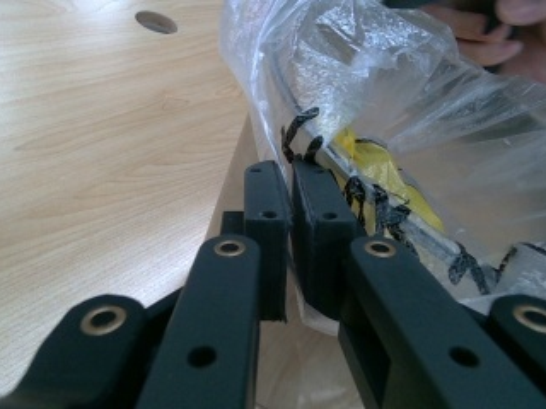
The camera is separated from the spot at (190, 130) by 326 millimetres.
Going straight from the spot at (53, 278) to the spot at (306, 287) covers 171 millimetres.
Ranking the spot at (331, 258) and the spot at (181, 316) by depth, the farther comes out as the spot at (331, 258).
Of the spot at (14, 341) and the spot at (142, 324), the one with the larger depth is the spot at (14, 341).
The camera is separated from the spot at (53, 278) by 199 millimetres.
